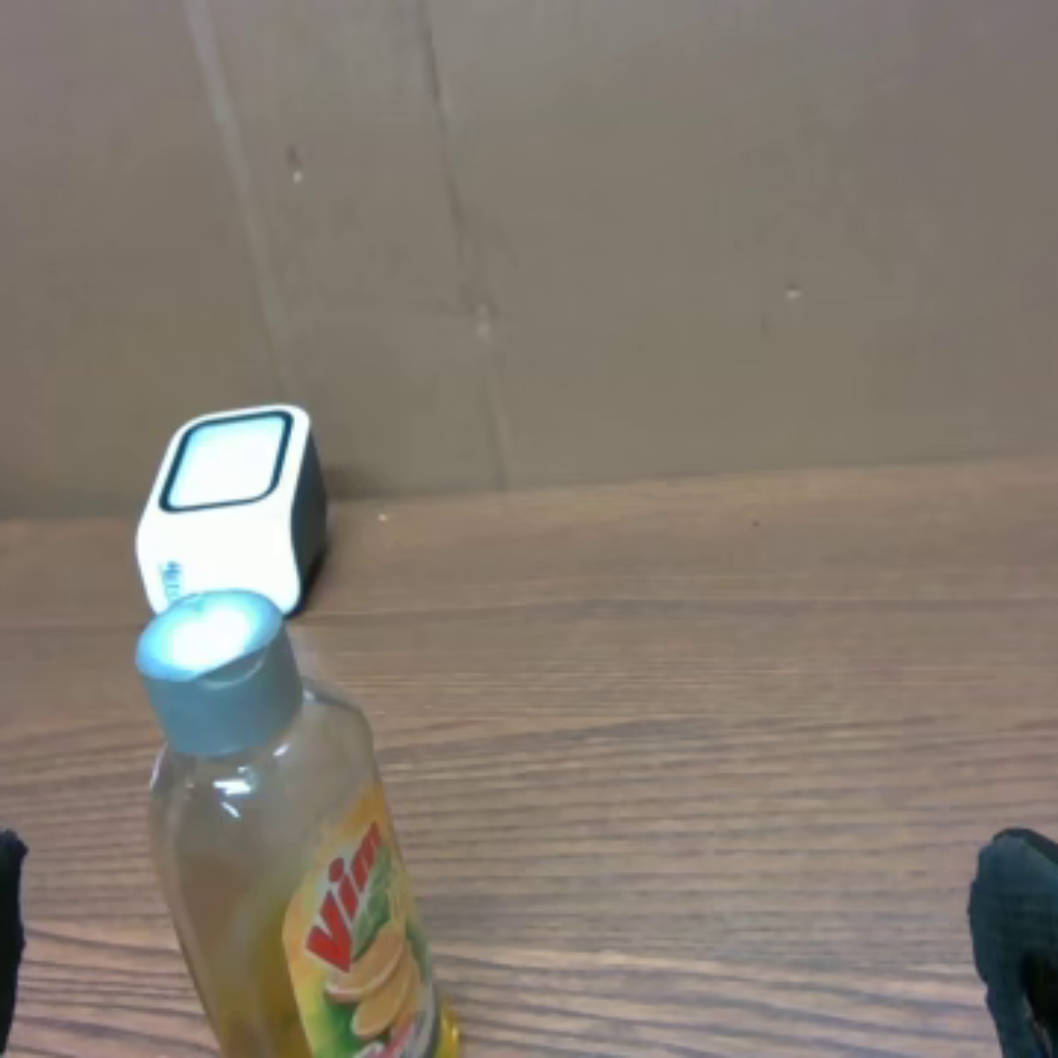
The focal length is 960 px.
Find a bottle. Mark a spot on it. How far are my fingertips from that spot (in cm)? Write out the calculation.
Where the fingertips would meet: pixel (515, 875), depth ≈ 9.5 cm
Bottle: pixel (286, 891), depth ≈ 20.6 cm
Forward = object depth - fingertip depth = 20.6 - 9.5 = 11.1 cm
Right of the fingertips ≈ -5.0 cm
Down from the fingertips ≈ 4.5 cm
Total distance = sqrt(forward^2 + right^2 + down^2) = sqrt(11.1^2 + (-5.0)^2 + 4.5^2) = 13.0 cm
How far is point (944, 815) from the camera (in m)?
0.336
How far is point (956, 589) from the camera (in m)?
0.464
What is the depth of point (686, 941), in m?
0.306
